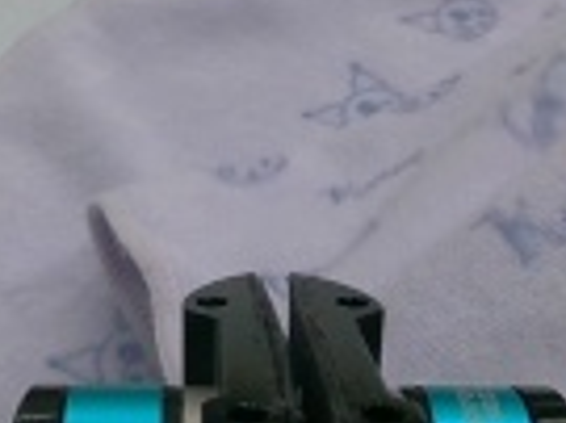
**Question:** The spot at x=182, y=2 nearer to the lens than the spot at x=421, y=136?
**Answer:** no

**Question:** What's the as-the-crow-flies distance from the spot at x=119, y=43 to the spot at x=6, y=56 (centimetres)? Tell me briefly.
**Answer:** Best guess: 3.4 cm.

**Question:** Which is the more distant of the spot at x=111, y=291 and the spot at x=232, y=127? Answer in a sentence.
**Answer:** It would be the spot at x=232, y=127.

